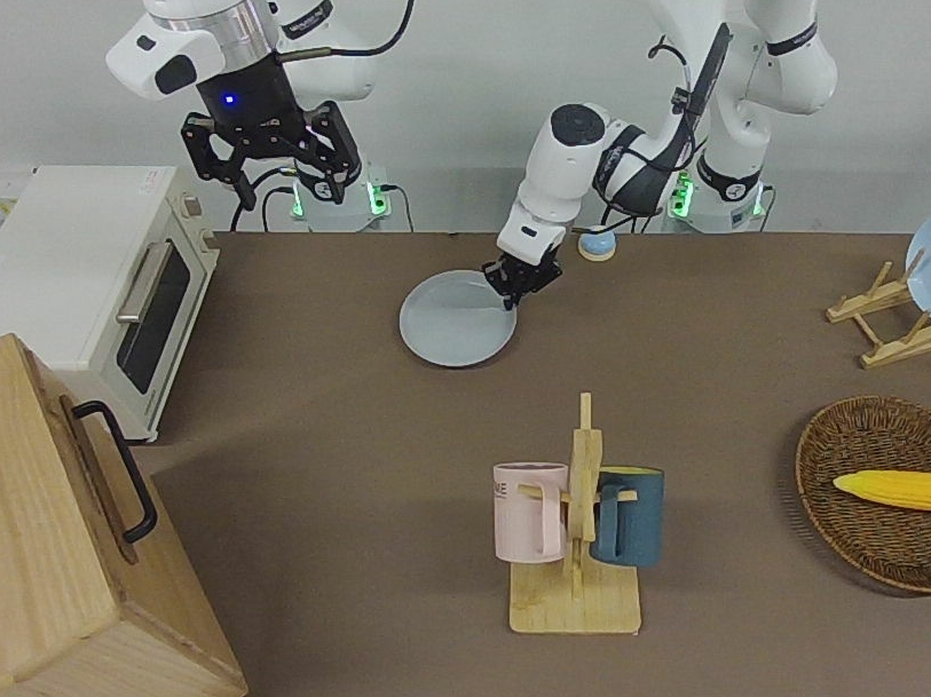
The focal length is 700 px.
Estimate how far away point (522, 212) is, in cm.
94.9
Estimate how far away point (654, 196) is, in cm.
93.6
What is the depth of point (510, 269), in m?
1.050
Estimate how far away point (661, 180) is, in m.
0.927
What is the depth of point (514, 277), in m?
1.060
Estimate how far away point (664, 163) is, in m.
0.920
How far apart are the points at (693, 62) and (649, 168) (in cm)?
13.8
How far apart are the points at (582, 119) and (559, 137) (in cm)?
4.2
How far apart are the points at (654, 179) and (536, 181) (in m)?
0.156
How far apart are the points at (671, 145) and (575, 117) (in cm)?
13.8
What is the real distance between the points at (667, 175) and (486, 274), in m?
0.300
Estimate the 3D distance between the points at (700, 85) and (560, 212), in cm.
23.6
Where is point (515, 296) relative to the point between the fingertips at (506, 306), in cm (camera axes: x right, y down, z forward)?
1.6, -1.2, -3.1
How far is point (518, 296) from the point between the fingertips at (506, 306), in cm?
3.7
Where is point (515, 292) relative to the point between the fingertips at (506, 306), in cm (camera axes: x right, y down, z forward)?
1.6, -1.9, -3.3
